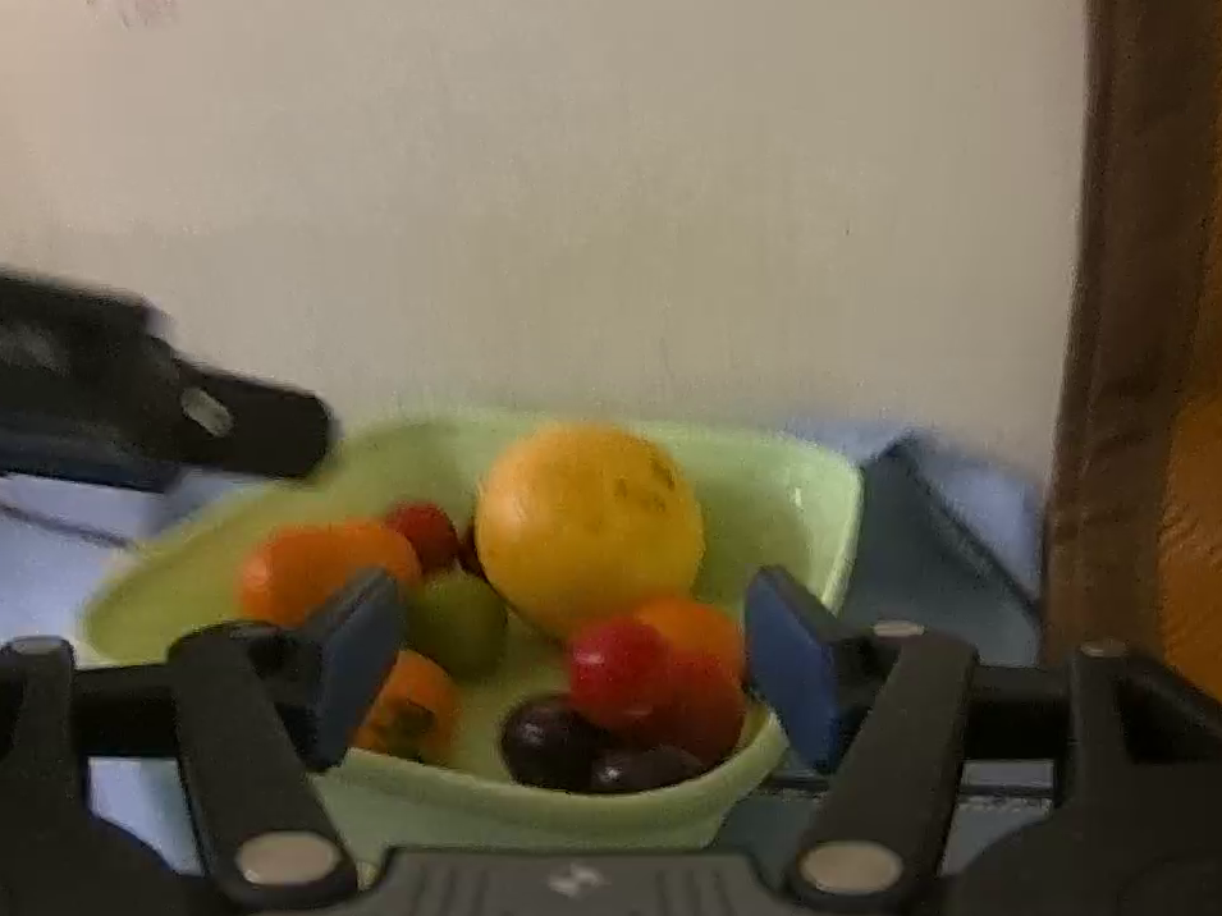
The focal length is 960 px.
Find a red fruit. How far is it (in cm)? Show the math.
Pixel: (623, 656)
Endpoints: (570, 672), (668, 672)
Span in pixels = 668 − 570 = 98 px
True span ≈ 2.1 cm
Depth = focal length × true span / span in pixels = 960 × 2.1 / 98 = 20.6 cm
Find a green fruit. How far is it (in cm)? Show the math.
Pixel: (452, 615)
Endpoints: (416, 591), (502, 653)
Span in pixels = √((502 − 416)² + (653 − 591)²) = 106 px
True span ≈ 3.0 cm
Depth = focal length × true span / span in pixels = 960 × 3.0 / 106 = 27.2 cm
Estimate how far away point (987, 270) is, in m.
0.268
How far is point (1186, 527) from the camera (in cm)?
24.1
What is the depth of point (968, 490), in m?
0.274
